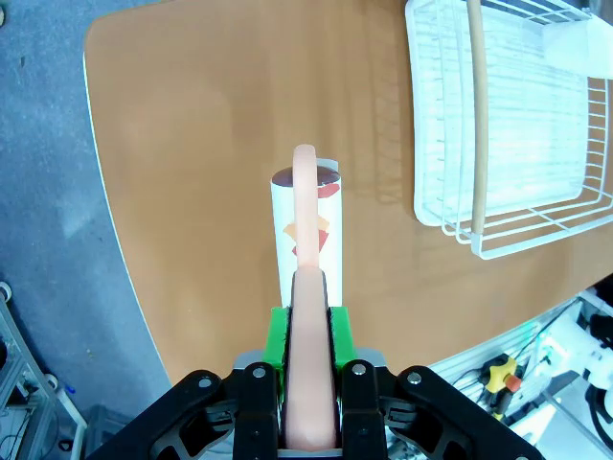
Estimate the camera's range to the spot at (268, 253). Roughly 42.4 centimeters.
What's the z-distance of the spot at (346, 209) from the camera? That's 43.2 centimeters.
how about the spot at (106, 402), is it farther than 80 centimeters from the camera Yes
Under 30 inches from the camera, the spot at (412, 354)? Yes
